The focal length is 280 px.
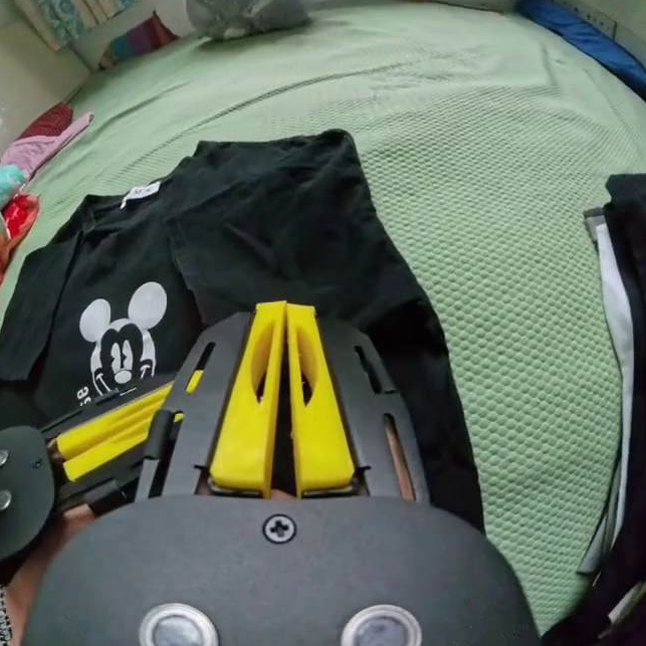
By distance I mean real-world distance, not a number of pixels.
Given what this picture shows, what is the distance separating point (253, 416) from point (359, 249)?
163mm

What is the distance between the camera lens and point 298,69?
0.370m

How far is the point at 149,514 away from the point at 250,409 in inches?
1.48

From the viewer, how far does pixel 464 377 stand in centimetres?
17.5

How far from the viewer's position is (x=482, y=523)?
14.1 cm

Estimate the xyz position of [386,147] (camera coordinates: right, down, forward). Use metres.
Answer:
(0.068, -0.176, 0.249)

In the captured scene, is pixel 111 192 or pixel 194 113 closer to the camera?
pixel 111 192

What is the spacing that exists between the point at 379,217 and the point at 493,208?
4.16 inches

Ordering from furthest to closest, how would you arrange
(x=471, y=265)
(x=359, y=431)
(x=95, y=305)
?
(x=95, y=305) → (x=471, y=265) → (x=359, y=431)

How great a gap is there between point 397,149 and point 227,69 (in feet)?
1.596

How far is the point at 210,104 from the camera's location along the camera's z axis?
0.350m

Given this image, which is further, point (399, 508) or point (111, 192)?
point (111, 192)

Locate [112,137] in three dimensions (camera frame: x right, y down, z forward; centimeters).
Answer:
(-43.2, -39.3, 39.9)

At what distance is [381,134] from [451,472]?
1.018 ft

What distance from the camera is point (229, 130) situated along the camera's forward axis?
304mm

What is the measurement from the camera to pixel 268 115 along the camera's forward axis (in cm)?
30.7

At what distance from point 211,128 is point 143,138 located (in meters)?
0.158

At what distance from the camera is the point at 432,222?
0.712 feet

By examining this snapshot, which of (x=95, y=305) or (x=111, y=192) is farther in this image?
(x=111, y=192)

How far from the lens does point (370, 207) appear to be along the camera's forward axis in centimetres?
21.7

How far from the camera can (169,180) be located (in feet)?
0.887

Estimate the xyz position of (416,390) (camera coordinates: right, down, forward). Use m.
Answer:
(0.060, 0.042, 0.171)

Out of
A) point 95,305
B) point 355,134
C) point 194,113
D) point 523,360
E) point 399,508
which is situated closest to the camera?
point 399,508
